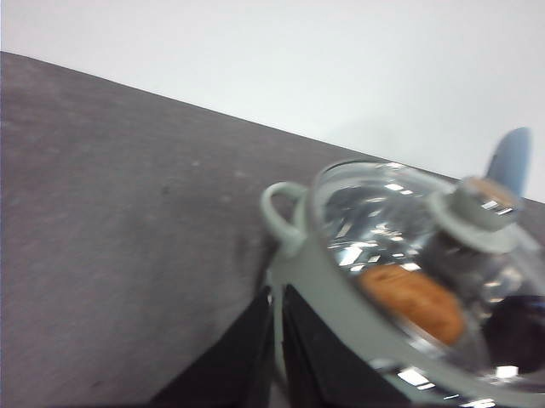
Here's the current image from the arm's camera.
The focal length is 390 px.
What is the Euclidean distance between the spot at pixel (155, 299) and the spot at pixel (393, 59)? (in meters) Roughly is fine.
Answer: Estimated: 0.59 meters.
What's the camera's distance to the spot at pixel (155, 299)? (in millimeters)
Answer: Depth: 355 millimeters.
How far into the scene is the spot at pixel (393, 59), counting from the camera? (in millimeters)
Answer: I'd say 705 millimeters.
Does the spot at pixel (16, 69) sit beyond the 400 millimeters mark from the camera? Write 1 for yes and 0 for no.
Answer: 1
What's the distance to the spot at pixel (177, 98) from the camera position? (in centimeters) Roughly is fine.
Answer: Its depth is about 72 centimeters.
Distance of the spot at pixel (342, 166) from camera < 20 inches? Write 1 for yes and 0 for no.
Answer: 1
